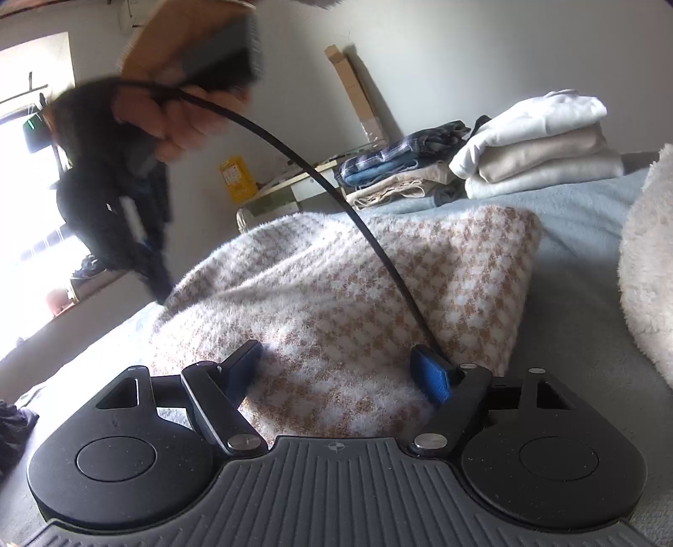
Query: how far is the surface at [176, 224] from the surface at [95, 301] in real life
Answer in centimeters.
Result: 63.6
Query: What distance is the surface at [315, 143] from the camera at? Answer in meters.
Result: 1.905
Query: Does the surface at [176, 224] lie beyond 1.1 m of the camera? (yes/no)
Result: Yes
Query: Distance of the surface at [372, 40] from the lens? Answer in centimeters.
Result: 143.4
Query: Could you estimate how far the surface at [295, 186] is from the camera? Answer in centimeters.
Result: 160.0
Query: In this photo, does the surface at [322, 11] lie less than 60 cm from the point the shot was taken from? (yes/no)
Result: No
